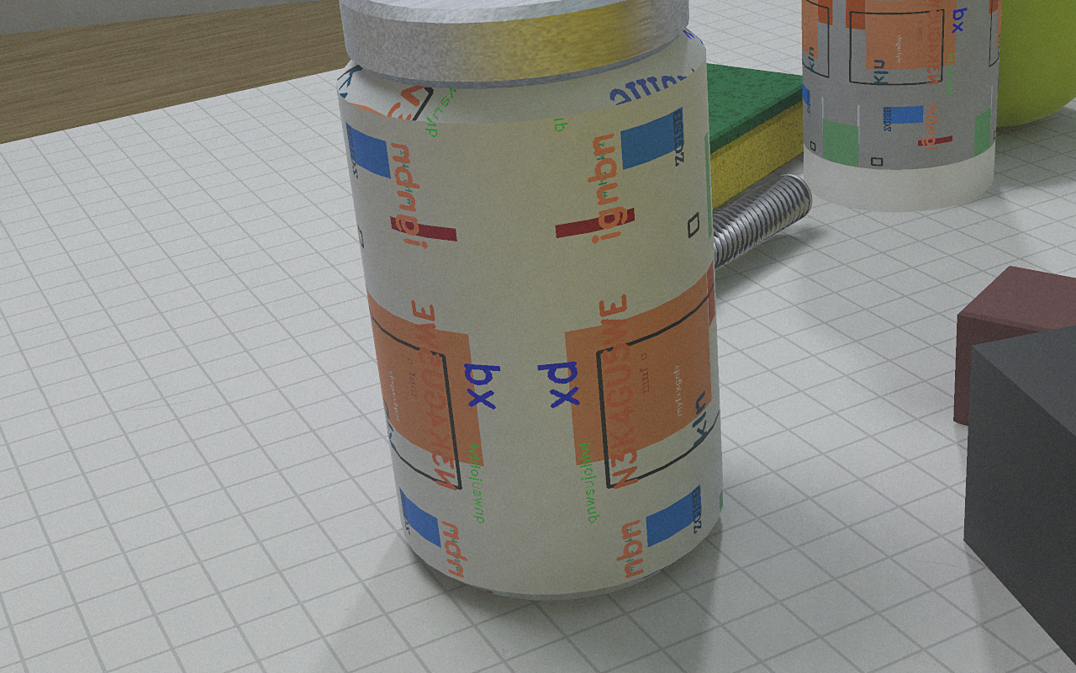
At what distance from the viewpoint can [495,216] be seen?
29.4 cm

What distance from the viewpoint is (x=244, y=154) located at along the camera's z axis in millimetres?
630

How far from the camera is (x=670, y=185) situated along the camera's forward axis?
0.30 metres

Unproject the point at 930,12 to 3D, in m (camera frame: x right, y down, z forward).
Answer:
(0.123, -0.101, 0.487)

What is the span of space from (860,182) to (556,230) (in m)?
0.25

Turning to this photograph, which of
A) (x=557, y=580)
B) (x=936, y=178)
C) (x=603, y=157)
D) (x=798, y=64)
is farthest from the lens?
(x=798, y=64)

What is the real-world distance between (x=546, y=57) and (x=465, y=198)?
0.03 m

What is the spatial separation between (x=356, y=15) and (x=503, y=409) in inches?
3.24

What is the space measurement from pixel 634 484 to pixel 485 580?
4.0 cm

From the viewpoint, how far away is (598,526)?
0.33 meters

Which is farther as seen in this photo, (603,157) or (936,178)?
(936,178)

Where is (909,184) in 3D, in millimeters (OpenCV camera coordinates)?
(122, -50, 513)

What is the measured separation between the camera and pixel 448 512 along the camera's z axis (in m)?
0.33

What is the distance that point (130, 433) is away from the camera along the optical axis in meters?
0.43

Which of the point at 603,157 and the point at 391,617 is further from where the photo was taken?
the point at 391,617

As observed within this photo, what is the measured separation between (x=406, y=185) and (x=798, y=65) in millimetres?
407

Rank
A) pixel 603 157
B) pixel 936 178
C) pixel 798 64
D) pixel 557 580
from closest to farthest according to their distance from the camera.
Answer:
pixel 603 157
pixel 557 580
pixel 936 178
pixel 798 64

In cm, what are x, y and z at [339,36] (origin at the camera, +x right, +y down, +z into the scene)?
(-43.4, -65.4, 340.1)

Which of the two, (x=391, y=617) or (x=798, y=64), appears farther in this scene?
(x=798, y=64)

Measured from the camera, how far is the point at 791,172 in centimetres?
55.9

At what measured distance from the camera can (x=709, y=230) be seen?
0.33m

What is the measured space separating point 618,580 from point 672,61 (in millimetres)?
110

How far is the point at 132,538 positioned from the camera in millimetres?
378
